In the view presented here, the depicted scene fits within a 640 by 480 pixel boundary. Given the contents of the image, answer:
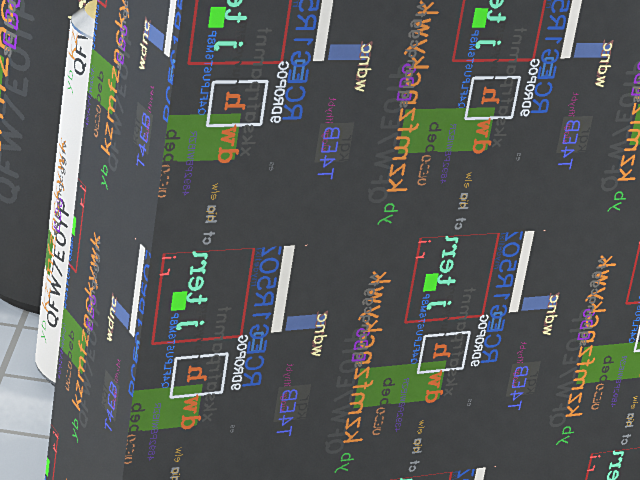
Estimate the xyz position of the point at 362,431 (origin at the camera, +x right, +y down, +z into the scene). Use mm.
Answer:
(12, 56, 574)

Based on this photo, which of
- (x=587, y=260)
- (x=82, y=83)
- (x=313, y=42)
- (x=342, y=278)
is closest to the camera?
(x=313, y=42)

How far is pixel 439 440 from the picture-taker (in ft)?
1.936

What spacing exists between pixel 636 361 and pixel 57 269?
0.646 ft

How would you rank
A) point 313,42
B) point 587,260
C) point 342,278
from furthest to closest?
point 587,260, point 342,278, point 313,42

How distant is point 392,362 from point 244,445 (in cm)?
5.0

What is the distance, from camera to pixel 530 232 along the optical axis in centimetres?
57.3

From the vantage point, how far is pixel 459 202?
557 mm

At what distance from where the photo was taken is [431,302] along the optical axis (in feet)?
1.859

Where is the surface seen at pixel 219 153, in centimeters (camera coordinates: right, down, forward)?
(-2.6, -2.3, 51.3)

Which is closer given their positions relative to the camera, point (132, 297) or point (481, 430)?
point (132, 297)

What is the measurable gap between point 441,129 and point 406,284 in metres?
0.047

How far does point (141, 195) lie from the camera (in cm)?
51.9

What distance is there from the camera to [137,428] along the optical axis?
21.11 inches

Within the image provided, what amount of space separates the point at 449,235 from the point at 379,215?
1.01 inches

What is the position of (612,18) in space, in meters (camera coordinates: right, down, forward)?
(0.083, -0.063, 0.555)

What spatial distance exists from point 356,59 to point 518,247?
0.287 feet

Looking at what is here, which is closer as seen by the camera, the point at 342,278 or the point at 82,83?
the point at 342,278

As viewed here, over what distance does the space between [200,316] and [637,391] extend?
163 millimetres

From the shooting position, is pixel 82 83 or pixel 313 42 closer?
pixel 313 42

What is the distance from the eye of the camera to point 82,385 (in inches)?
22.19

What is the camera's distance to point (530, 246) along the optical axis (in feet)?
1.888

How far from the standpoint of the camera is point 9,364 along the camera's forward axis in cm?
69.5
